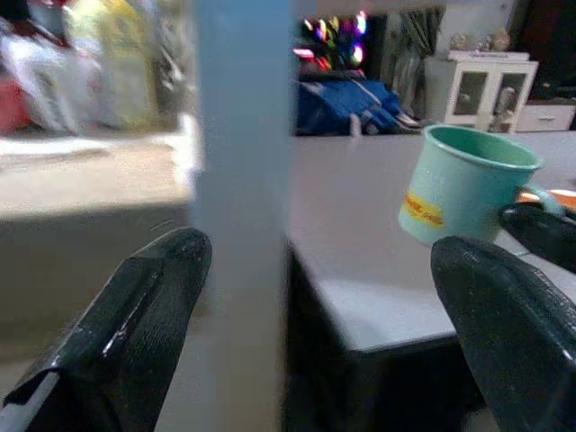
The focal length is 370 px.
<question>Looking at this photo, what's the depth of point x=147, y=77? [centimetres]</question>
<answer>roughly 55.6 centimetres</answer>
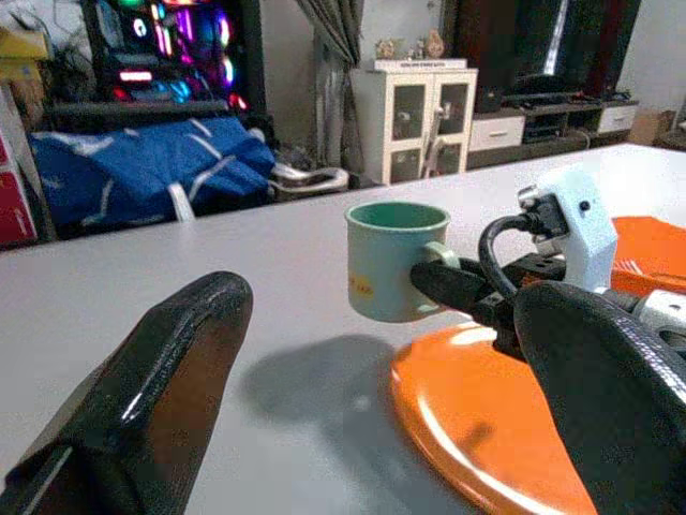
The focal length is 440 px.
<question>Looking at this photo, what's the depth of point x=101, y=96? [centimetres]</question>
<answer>roughly 103.1 centimetres</answer>
